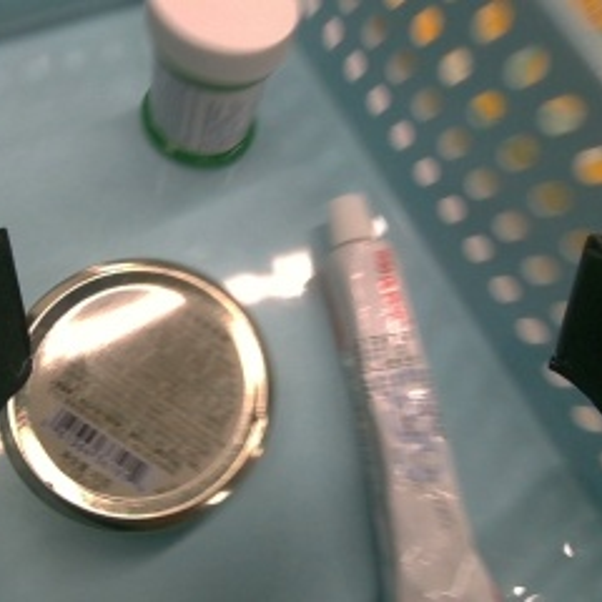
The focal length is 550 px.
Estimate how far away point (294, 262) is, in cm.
18.1
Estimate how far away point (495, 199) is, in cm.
15.8
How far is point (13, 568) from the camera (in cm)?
14.2
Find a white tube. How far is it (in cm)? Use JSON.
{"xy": [430, 560], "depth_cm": 14.2}
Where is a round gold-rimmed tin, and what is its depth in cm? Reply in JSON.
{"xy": [136, 412], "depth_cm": 13.6}
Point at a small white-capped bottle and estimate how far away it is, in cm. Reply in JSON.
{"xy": [221, 38], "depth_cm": 13.6}
